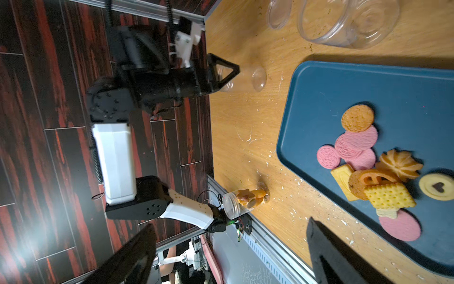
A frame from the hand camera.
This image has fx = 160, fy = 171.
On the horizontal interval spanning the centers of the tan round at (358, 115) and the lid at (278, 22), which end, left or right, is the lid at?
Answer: left
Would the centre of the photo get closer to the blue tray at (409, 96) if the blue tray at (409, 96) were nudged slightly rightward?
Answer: no
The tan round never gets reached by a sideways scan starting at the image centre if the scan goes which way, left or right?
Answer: left
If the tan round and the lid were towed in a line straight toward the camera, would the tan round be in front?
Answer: yes
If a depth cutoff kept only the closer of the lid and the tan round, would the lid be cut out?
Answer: yes
